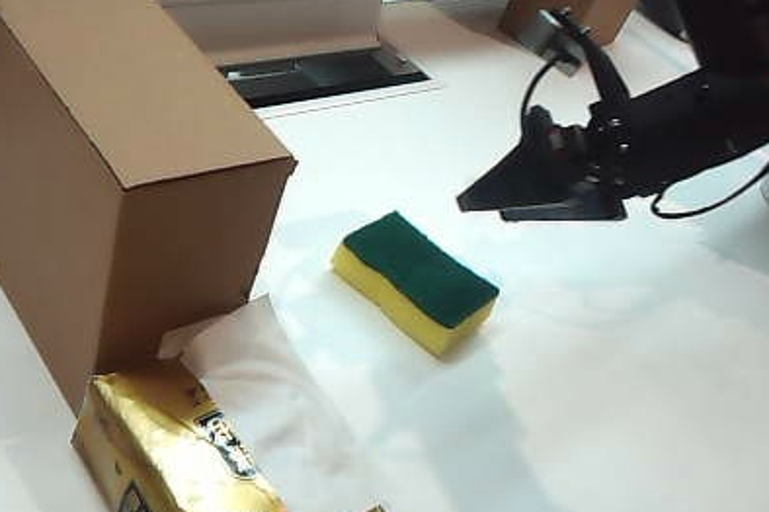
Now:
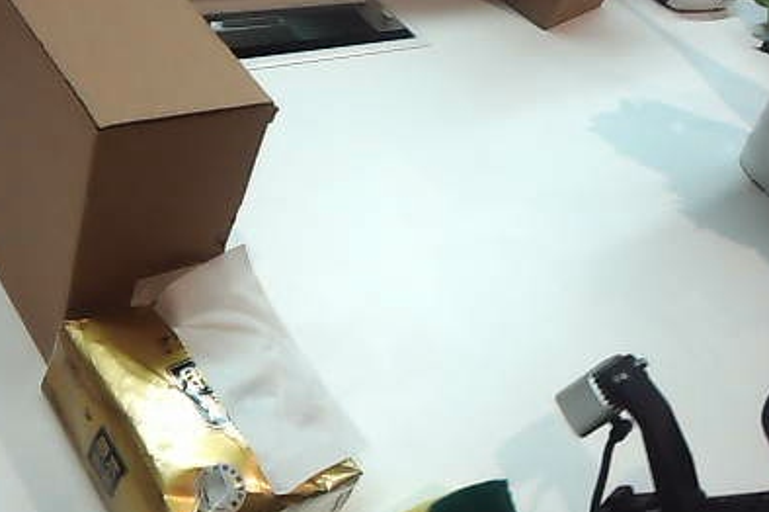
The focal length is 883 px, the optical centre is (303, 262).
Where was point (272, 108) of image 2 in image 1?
[291, 161]
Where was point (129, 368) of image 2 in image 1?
[158, 421]
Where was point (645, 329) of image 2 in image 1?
[672, 362]
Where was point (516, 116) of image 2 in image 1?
hidden
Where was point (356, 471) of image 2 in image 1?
out of view
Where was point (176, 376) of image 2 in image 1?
[204, 427]
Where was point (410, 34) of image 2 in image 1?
[426, 76]
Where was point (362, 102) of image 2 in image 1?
[379, 146]
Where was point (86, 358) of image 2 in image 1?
[115, 412]
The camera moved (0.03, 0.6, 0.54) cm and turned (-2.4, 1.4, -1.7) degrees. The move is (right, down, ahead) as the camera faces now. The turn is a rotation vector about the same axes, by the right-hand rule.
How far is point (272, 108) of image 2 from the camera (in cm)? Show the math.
Same point in image 1: (291, 161)
Lens distortion: small
Corrected for the turn = (291, 161) rotated by (2.4, -1.4, 1.7) degrees = (273, 123)
Shift in y = 123 - 108 = 15 px
Pixels from centre = 123 - 262 = -139 px
Depth = (focal length * move down - pixels from centre * move ahead) / shift = (883 * 0.6 - (-139) * 0.54) / 15 = (529.8 - (-75.06)) / 15 = 604.86 / 15 = 40.3 cm
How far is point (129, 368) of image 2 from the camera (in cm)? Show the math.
Same point in image 1: (158, 421)
Lens distortion: small
Corrected for the turn = (158, 421) rotated by (2.4, -1.4, 1.7) degrees = (133, 379)
Shift in y = 379 - 368 = 11 px
Pixels from centre = 379 - 262 = 117 px
Depth = (focal length * move down - pixels from centre * move ahead) / shift = (883 * 0.6 - 117 * 0.54) / 11 = (529.8 - 63.18) / 11 = 466.62 / 11 = 42.4 cm
